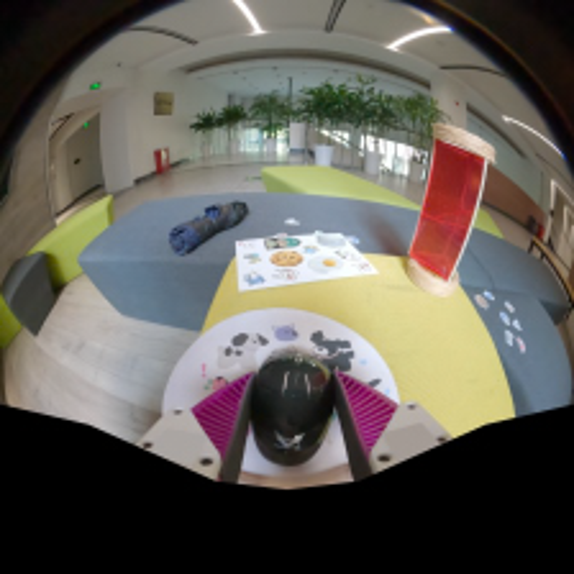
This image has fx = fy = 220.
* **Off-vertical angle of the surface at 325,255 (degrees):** 89
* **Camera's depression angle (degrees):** 39
